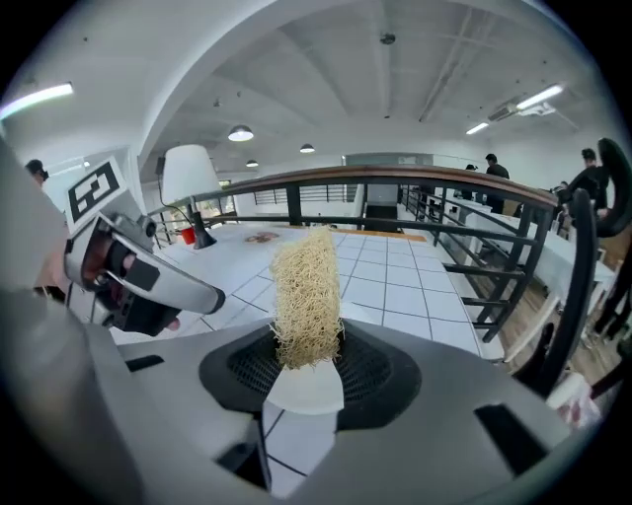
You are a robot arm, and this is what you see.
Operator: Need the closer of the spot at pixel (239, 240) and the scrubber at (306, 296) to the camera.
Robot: scrubber at (306, 296)
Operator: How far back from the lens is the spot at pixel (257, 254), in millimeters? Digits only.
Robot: 399
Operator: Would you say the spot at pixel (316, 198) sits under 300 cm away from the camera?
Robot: nope
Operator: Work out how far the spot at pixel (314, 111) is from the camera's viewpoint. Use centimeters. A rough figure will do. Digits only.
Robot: 342
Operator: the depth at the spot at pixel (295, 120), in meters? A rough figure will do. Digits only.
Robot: 3.77
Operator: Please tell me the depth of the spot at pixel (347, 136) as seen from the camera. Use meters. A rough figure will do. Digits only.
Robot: 4.16
